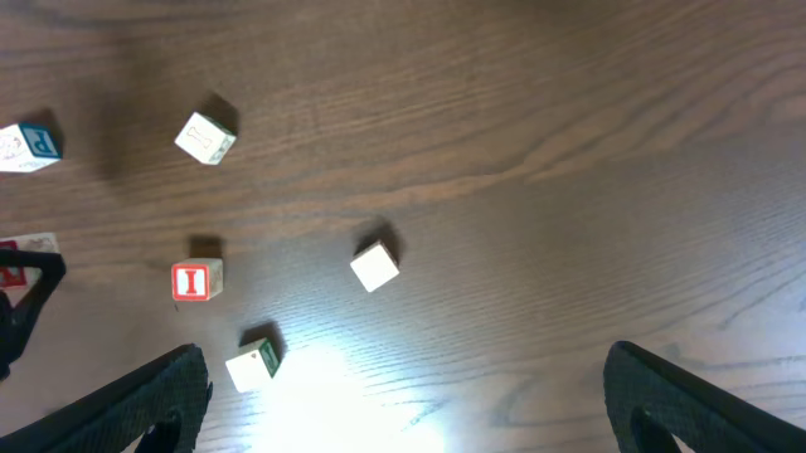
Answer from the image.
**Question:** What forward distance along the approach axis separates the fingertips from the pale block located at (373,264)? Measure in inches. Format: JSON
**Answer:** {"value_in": 8.8}

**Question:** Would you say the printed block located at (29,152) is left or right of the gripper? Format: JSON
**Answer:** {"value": "left"}

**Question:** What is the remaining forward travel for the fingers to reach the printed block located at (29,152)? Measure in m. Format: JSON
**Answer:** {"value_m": 0.244}

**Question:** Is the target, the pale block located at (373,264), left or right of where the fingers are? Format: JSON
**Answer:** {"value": "left"}

